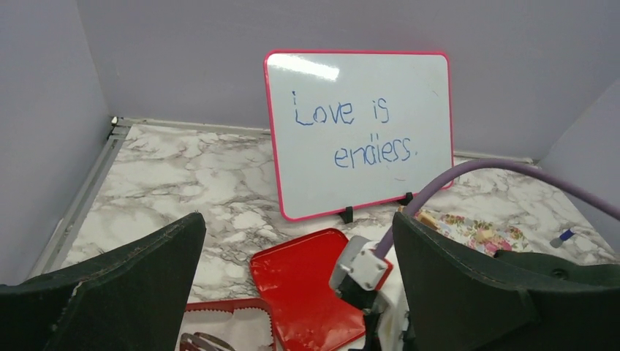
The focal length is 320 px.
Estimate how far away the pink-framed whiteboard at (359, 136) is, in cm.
61.1
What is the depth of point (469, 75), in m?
0.737
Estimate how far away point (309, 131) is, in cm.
57.0
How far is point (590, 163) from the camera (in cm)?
82.5
